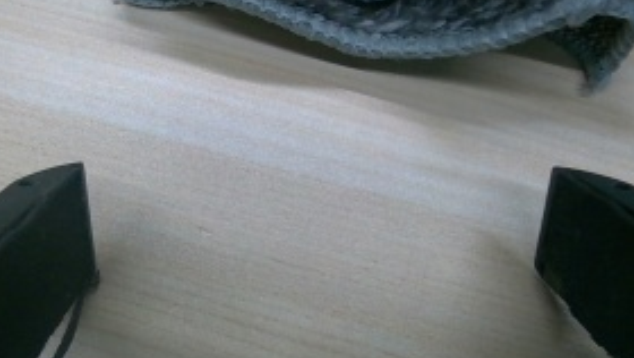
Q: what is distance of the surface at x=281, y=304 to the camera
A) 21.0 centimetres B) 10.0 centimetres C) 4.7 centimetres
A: B
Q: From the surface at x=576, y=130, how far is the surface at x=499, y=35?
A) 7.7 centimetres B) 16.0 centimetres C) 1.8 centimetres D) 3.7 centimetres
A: D
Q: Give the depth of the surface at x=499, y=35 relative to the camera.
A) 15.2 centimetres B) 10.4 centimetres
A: B
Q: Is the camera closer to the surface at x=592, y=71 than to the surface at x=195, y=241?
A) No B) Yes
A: A
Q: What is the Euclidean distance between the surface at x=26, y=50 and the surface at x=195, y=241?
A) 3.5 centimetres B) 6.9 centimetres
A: B
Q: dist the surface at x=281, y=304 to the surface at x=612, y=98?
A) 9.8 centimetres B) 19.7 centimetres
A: A
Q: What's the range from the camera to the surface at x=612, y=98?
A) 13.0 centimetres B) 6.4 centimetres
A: A
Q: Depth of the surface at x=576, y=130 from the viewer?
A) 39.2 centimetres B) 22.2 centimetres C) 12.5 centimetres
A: C
